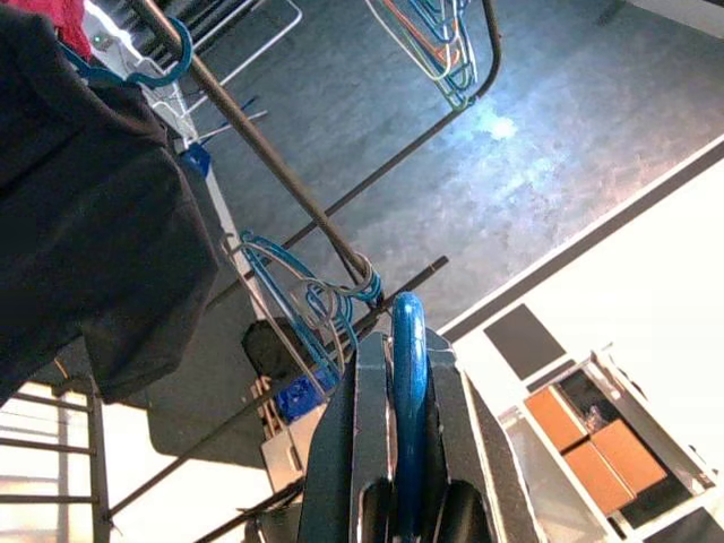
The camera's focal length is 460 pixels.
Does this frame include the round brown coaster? nope
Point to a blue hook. [407, 375]
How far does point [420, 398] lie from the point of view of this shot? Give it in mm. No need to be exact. 80
